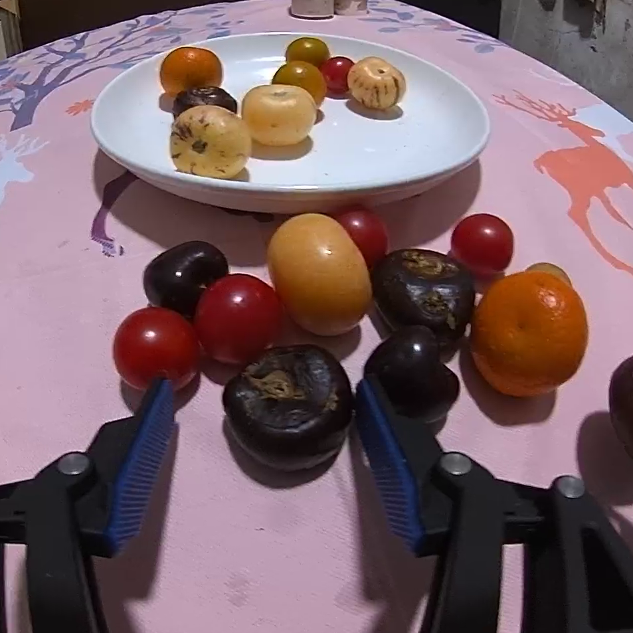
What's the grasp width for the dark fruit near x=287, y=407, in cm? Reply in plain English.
In reality, the dark fruit near x=287, y=407 is 3.7 cm wide.
